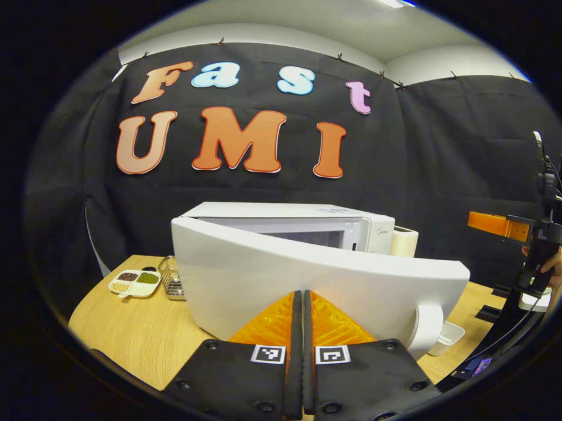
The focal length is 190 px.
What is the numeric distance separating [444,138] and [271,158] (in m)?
1.040

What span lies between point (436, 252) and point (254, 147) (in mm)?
1129

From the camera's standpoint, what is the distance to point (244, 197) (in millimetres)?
756

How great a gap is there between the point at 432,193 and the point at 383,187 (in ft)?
0.960

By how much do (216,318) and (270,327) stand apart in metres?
0.183

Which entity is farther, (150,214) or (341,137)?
(341,137)

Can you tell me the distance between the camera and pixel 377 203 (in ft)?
3.001

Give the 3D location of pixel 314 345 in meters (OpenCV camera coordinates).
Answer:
(0.015, 0.079, 0.072)

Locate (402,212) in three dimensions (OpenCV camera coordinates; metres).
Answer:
(0.711, 0.011, 0.935)

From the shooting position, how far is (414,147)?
830mm

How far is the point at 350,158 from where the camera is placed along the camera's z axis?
0.836 m

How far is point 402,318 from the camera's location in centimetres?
10.2

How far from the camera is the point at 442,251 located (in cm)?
73.9

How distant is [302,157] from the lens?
2.558 ft

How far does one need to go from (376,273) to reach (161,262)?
1.540 feet

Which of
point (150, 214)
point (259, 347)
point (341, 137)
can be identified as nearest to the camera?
point (259, 347)

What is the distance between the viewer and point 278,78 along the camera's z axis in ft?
2.242

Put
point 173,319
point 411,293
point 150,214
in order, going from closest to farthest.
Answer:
point 411,293 → point 173,319 → point 150,214

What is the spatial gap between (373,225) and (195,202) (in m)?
0.656

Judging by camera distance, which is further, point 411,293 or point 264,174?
point 264,174

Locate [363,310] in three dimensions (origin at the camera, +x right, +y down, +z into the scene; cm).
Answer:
(6.3, 9.0, 11.8)

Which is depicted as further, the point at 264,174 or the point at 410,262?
the point at 264,174

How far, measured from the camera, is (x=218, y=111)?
65.2cm
